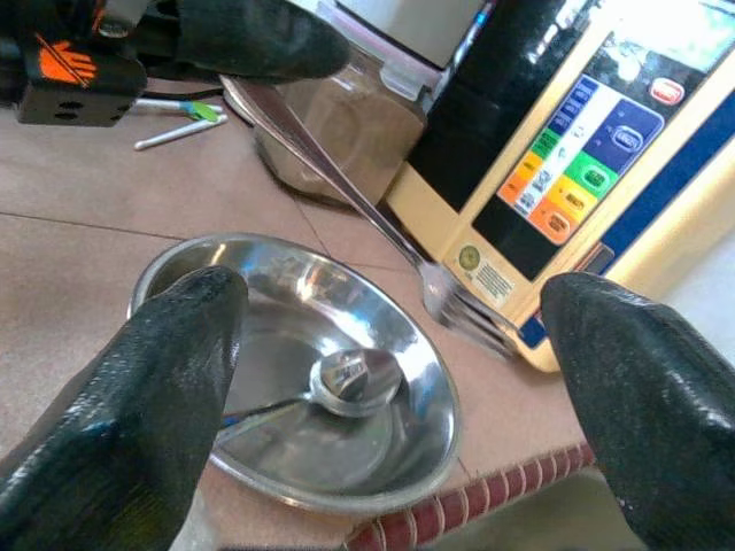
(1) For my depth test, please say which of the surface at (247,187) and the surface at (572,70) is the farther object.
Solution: the surface at (247,187)
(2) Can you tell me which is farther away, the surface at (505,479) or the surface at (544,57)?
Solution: the surface at (544,57)
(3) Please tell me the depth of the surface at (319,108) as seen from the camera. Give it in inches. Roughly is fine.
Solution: 14 inches
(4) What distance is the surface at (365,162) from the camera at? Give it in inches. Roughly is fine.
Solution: 16 inches
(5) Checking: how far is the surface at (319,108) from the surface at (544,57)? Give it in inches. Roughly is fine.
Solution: 7 inches
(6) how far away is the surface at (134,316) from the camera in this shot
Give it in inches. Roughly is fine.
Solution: 3 inches
